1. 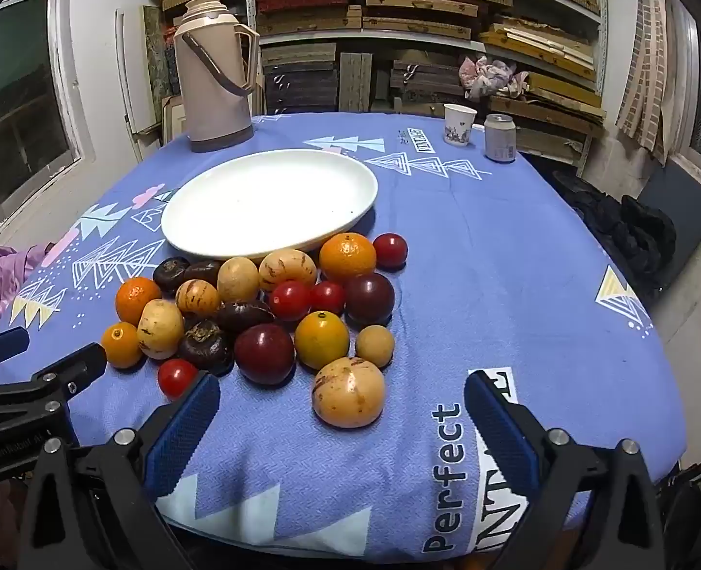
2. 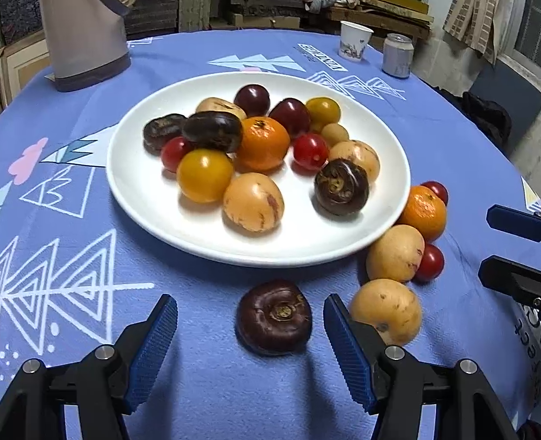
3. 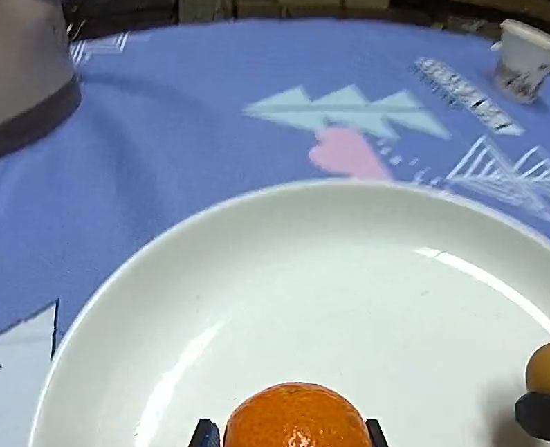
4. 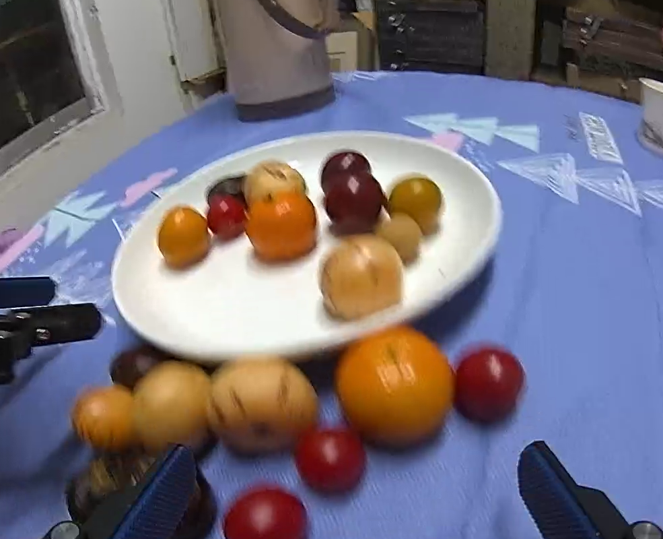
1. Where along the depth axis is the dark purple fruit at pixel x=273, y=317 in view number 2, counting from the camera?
135 mm
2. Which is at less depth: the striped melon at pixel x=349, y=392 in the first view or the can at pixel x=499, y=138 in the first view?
the striped melon
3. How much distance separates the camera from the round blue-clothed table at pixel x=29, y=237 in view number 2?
161 mm
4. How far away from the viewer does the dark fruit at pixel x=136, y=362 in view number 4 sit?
183 mm
